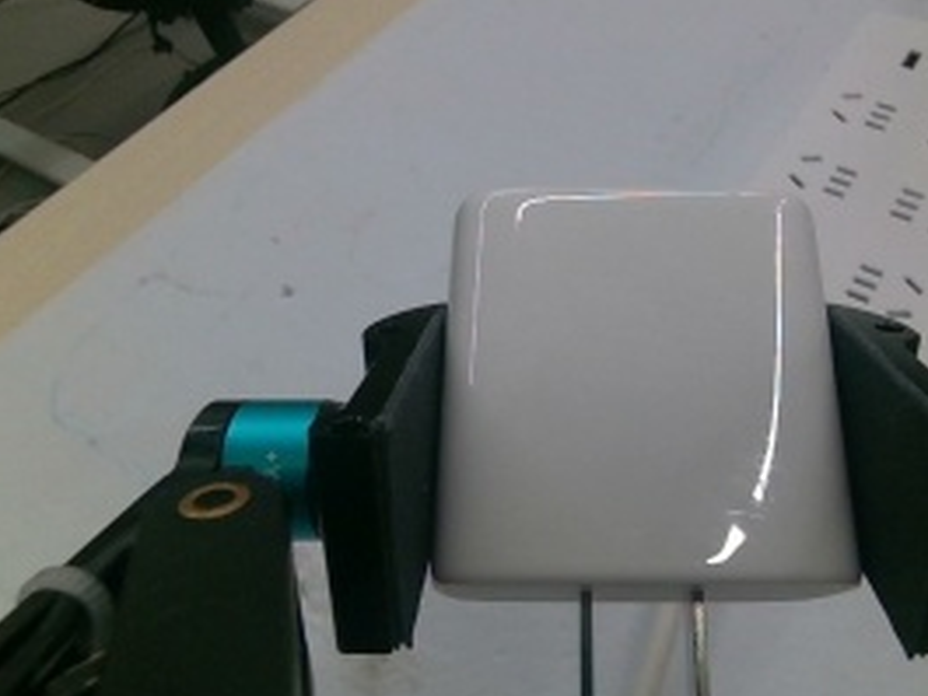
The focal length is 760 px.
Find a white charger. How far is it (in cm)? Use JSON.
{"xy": [642, 477], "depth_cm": 9.4}
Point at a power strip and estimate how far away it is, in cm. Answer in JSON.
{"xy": [901, 155], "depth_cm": 28.8}
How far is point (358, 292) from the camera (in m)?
0.315
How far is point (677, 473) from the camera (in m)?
0.094
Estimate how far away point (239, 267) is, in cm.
32.9
